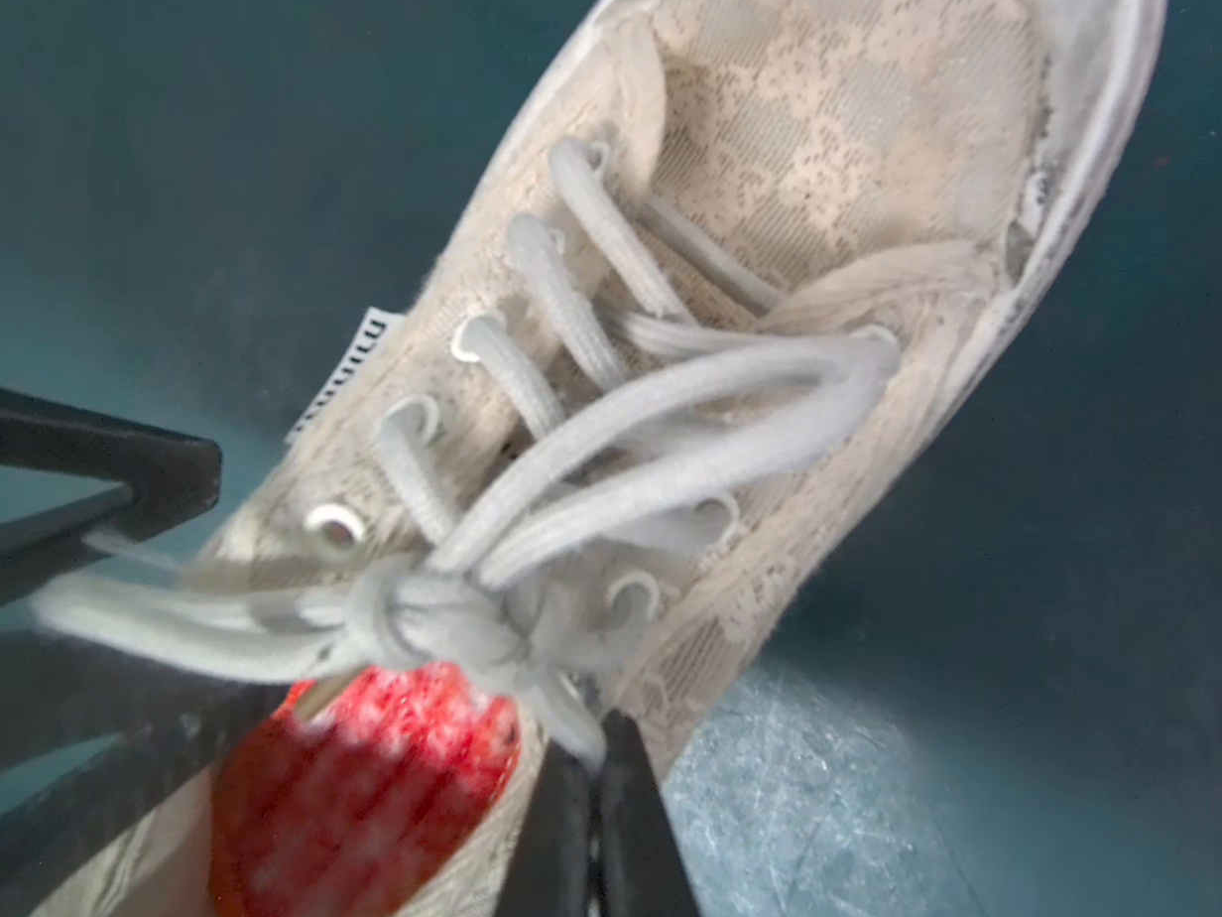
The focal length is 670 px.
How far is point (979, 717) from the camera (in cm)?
14.2
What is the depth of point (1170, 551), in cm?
13.5
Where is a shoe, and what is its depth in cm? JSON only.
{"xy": [797, 173], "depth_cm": 13.3}
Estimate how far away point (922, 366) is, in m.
0.108
